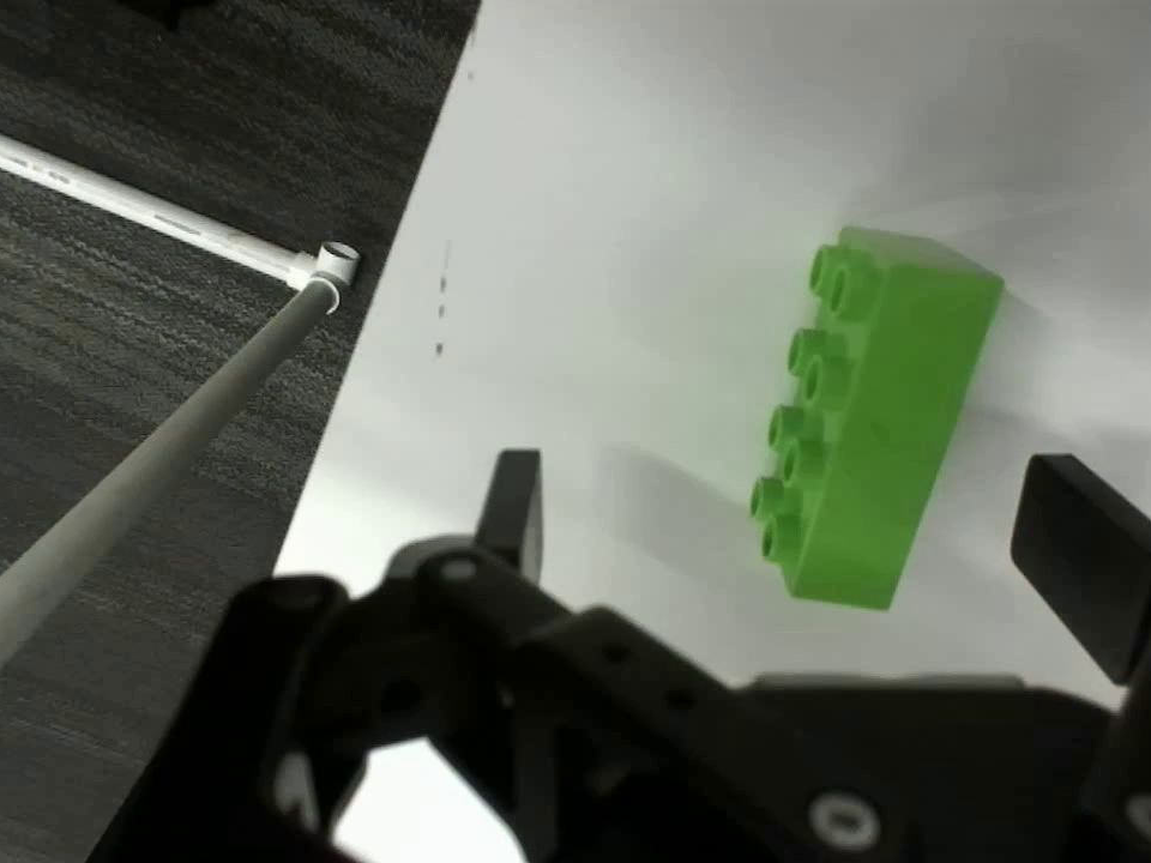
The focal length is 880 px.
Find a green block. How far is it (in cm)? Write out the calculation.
Position in the image: (887, 444)
Endpoints: (790, 393), (947, 449)
Span in the image = sqrt((947 - 790)^2 + (449 - 393)^2) = 167 px
True span ≈ 3.0 cm
Depth = focal length * true span / span in the image = 880 * 3.0 / 167 = 15.8 cm
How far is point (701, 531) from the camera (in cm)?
19.8
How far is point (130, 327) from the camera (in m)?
0.958
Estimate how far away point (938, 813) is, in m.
0.078
